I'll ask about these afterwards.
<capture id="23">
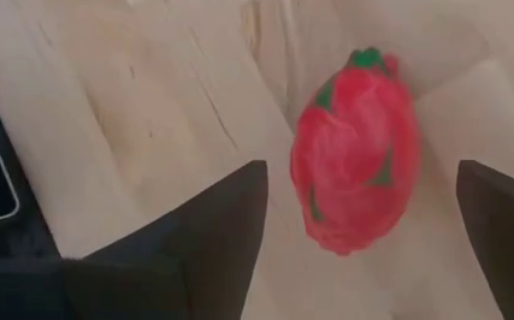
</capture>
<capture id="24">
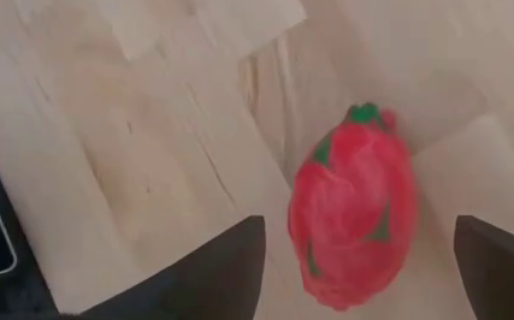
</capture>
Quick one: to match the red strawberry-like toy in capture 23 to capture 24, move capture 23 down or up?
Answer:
down
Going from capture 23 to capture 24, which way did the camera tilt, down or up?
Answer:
up
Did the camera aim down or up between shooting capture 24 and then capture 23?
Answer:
down
